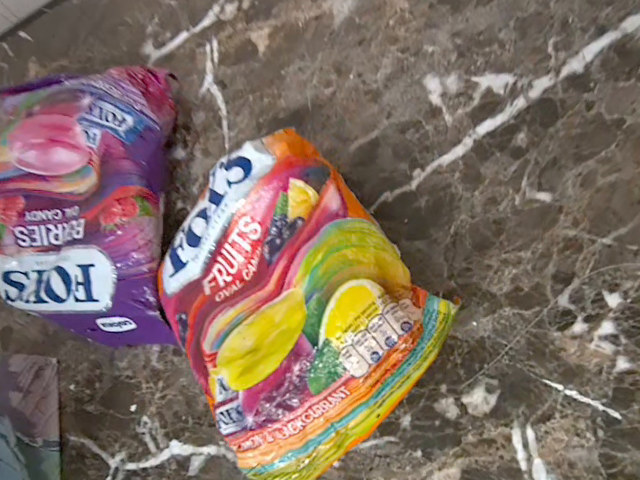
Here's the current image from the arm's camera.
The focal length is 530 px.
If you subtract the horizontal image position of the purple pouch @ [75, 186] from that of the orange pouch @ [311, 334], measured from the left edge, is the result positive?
Yes.
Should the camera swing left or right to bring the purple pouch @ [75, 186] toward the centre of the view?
Left.
